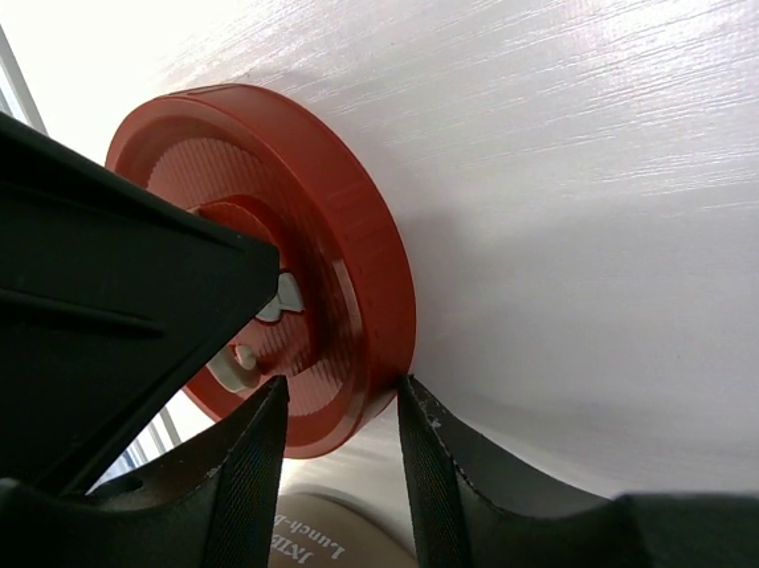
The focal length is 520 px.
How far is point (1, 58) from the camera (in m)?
0.215
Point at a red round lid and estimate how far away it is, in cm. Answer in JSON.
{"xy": [232, 154], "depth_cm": 13.0}
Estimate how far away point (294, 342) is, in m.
0.144
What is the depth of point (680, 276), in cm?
9.4
